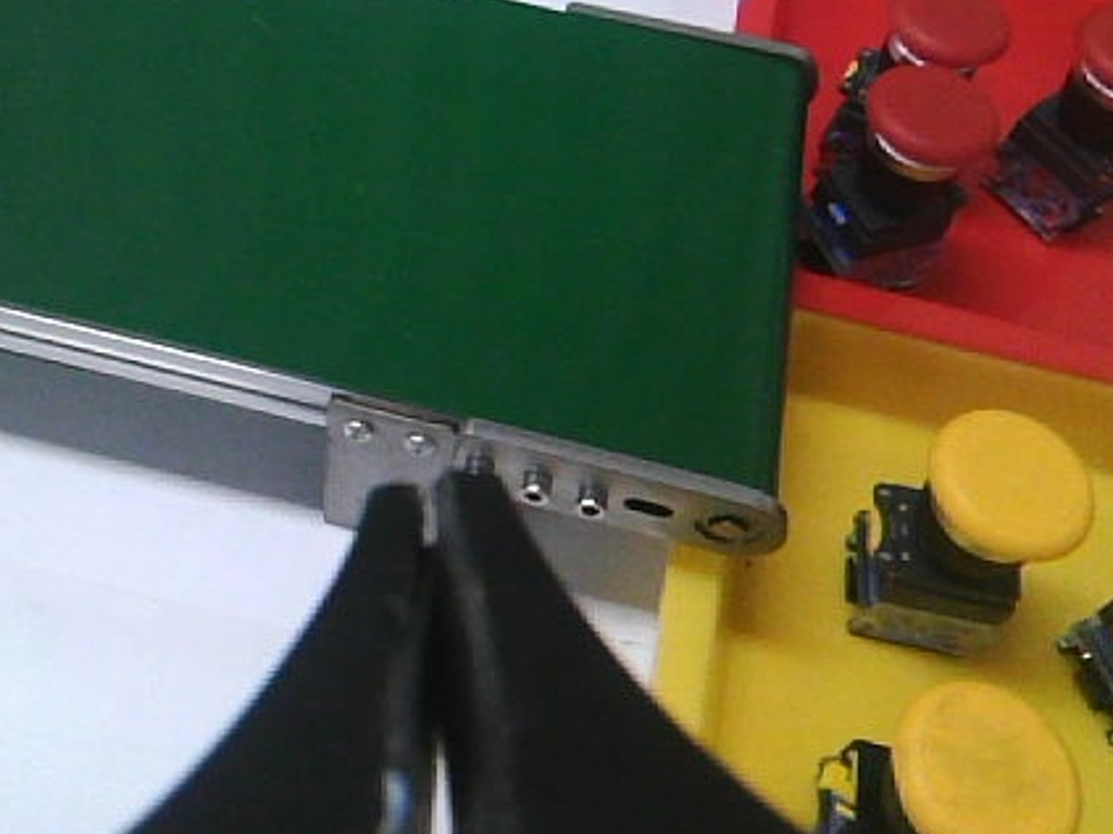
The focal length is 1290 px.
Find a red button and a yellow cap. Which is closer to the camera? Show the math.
Red button: at (948, 22), depth ≈ 39.8 cm
Yellow cap: at (985, 777), depth ≈ 26.2 cm
Depths: 26.2 < 39.8
Closer to the camera: yellow cap
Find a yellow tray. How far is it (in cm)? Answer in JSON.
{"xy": [766, 677], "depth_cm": 34.8}
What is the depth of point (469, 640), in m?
0.085
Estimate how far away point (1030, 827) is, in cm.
25.8
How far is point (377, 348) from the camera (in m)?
0.324
